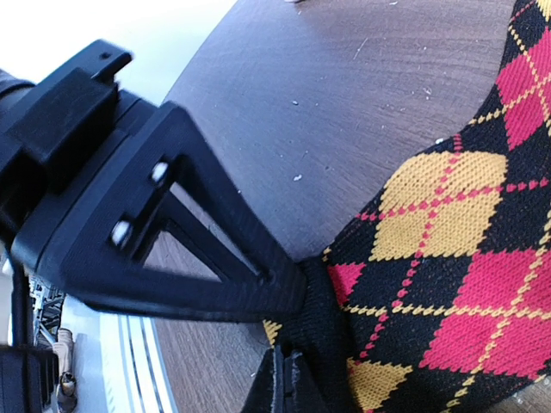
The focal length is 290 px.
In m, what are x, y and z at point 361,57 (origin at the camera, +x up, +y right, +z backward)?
(0.084, 0.046, -0.148)

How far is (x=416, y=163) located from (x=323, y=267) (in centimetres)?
5.0

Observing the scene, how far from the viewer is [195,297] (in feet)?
0.25

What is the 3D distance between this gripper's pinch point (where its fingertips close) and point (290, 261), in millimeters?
36

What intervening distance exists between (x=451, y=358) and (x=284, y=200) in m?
0.10

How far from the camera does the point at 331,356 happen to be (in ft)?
0.27

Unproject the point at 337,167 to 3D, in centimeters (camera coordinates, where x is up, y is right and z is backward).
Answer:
(1.7, 2.6, -13.0)

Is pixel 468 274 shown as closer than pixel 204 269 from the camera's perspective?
Yes

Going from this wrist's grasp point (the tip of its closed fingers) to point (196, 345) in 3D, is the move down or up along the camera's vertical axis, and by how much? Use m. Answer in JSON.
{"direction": "down", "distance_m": 0.028}

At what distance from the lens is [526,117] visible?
0.218 ft

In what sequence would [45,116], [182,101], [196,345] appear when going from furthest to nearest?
[182,101] → [196,345] → [45,116]

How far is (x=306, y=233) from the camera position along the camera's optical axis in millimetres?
128

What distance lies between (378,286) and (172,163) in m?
0.07

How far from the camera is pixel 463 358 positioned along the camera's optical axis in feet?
0.20

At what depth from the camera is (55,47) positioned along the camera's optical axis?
0.42 metres

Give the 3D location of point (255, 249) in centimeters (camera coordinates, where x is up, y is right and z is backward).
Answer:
(-1.4, -0.8, -9.4)

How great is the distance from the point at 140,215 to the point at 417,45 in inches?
5.66

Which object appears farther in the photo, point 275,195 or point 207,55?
point 207,55

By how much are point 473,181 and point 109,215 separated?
0.10m

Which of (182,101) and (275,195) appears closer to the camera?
(275,195)

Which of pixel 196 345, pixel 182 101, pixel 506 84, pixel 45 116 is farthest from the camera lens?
pixel 182 101

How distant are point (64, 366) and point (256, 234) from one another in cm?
49.6

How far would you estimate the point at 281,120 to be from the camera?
0.18m

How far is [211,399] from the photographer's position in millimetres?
127

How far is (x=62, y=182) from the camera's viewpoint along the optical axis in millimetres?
58

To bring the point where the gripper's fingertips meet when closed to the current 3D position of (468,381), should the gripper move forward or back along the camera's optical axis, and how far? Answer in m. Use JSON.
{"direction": "back", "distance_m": 0.036}

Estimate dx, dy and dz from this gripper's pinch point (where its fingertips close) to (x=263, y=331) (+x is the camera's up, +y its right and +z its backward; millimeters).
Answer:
(-2, -9, -30)
